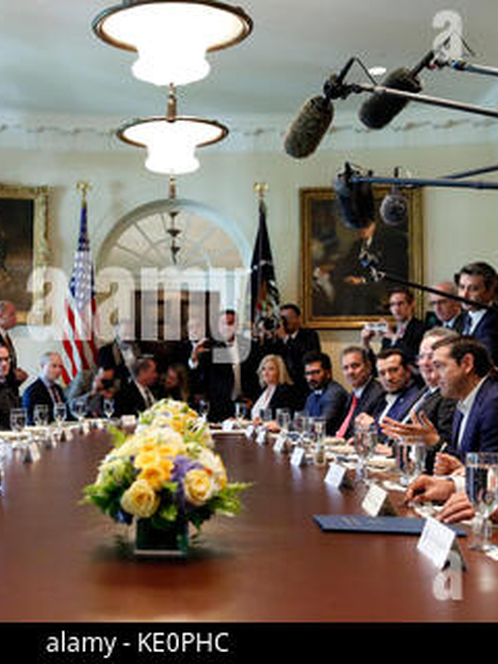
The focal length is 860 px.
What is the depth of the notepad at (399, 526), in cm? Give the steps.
Opposite edges: (314, 523), (462, 529)
Actual size across the view ≈ 37.4 cm
Size in pixels = sqrt((462 - 314)^2 + (529 - 523)^2) = 148 px
Distance = focal length * actual size / size in pixels = 860 * 37.4 / 148 = 217.3 cm
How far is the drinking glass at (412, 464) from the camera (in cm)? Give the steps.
Opposite edges: (407, 436), (407, 486)
Actual size across the view ≈ 15.0 cm
Size in pixels = 486 - 436 = 50 px
Distance = focal length * actual size / size in pixels = 860 * 15.0 / 50 = 258.0 cm
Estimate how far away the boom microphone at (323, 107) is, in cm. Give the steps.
Opposite edges: (353, 57), (290, 157)
Actual size across the view ≈ 39.5 cm
Size in pixels = sqrt((353 - 290)^2 + (157 - 57)^2) = 118 px
Distance = focal length * actual size / size in pixels = 860 * 39.5 / 118 = 287.9 cm
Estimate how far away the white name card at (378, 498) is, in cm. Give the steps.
Opposite edges: (374, 483), (374, 517)
Actual size across the view ≈ 9.4 cm
Size in pixels = 517 - 483 = 34 px
Distance = focal length * actual size / size in pixels = 860 * 9.4 / 34 = 237.8 cm
